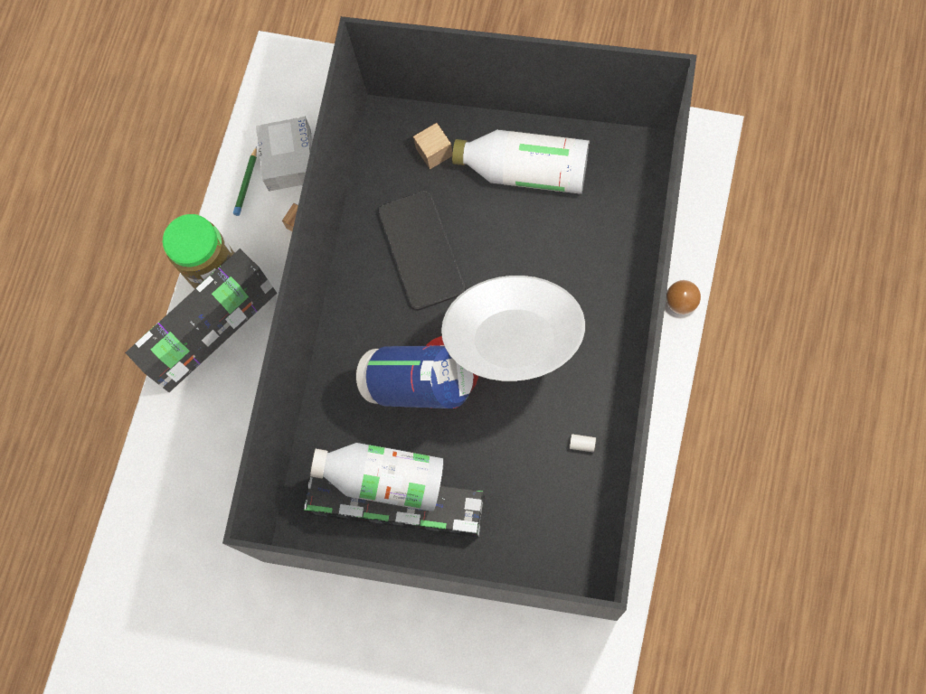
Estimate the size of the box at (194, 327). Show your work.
True span ≈ 17.4 cm
Edges: (145, 373), (260, 268)
Span in pixels = √((260 − 145)² + (373 − 268)²) = 156 px
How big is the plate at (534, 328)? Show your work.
True span ≈ 15.0 cm
Edges: (442, 328), (584, 328)
Span in pixels = 584 − 442 = 142 px
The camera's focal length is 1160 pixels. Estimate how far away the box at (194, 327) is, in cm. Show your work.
Distance = focal length × true span ÷ span in pixels = 1160 × 17.4 ÷ 156 = 129.4 cm
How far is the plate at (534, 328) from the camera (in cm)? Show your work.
Distance = focal length × true span ÷ span in pixels = 1160 × 15.0 ÷ 142 = 122.5 cm
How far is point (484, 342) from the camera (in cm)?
123.3
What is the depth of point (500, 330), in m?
1.243
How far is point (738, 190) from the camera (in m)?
2.068
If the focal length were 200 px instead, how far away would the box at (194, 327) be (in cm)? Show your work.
Distance = focal length × true span ÷ span in pixels = 200 × 17.4 ÷ 156 = 22.3 cm
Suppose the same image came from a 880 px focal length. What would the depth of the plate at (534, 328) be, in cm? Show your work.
Distance = focal length × true span ÷ span in pixels = 880 × 15.0 ÷ 142 = 93.0 cm
